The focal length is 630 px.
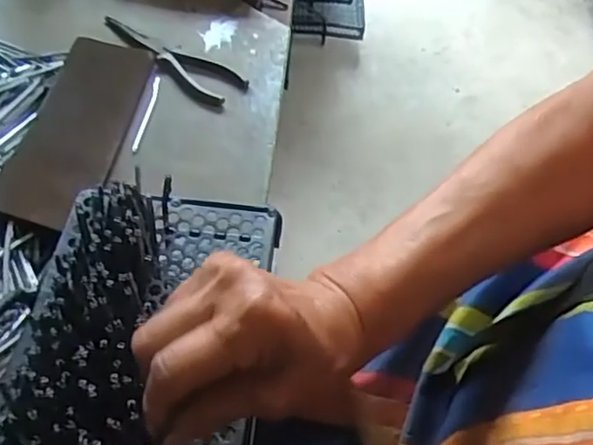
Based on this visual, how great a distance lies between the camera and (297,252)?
45.88 inches

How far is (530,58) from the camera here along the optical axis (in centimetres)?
154.4

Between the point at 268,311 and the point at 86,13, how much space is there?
577 mm

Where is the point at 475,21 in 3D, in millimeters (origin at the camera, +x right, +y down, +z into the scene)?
(473, -530, 1659)

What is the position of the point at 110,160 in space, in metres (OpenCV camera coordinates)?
(-0.174, -0.058, 0.586)

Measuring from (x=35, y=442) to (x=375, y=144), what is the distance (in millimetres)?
1141

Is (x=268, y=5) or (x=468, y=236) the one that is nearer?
(x=468, y=236)

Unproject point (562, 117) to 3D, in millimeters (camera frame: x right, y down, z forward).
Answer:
(144, -57, 342)

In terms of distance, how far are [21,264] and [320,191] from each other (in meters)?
0.83

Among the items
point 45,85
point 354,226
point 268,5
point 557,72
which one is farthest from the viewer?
point 557,72

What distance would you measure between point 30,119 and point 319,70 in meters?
1.00

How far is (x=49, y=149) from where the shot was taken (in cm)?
57.3

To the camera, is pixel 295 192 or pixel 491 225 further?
pixel 295 192

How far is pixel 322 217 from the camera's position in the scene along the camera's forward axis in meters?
1.24

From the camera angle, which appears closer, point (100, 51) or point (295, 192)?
point (100, 51)

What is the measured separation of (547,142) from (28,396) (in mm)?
301

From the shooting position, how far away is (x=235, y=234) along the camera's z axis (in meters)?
0.45

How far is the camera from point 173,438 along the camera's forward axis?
285 millimetres

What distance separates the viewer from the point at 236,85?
66.3cm

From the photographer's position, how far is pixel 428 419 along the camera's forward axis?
416 mm

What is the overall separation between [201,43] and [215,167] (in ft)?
0.61

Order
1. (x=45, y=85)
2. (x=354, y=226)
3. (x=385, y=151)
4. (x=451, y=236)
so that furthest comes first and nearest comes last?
(x=385, y=151), (x=354, y=226), (x=45, y=85), (x=451, y=236)

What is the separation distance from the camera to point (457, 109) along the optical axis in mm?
1471
